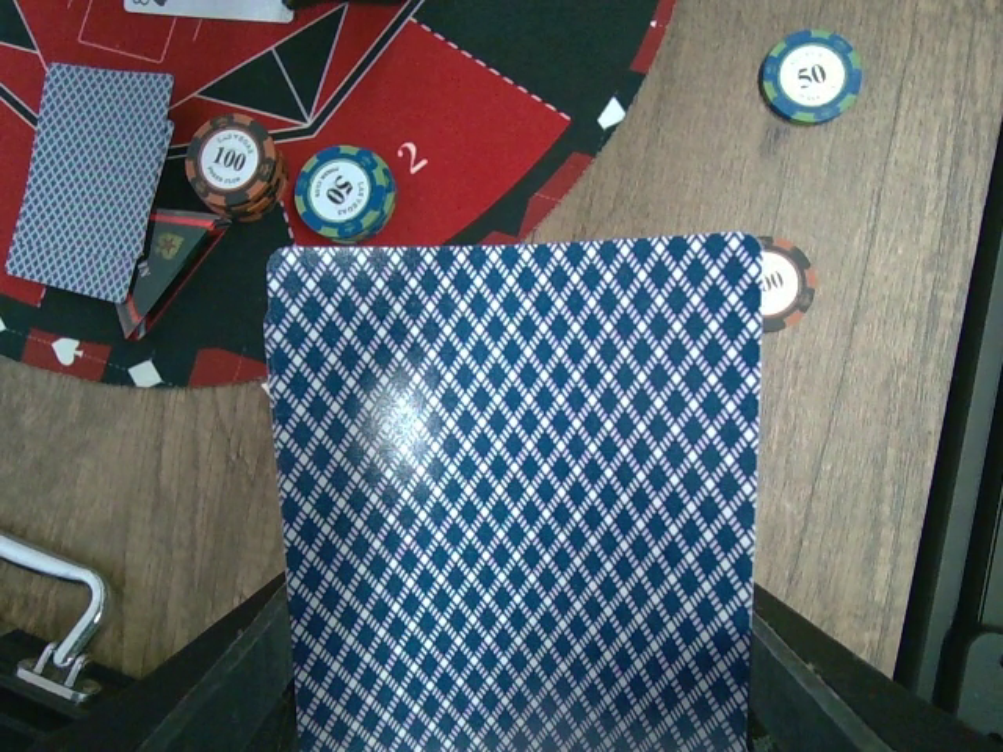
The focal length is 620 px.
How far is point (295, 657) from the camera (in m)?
0.076
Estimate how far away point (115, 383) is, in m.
0.280
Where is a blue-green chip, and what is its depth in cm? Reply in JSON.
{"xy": [347, 187], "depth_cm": 25.9}
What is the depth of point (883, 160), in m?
0.253
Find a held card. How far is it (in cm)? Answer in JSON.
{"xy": [519, 503], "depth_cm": 7.3}
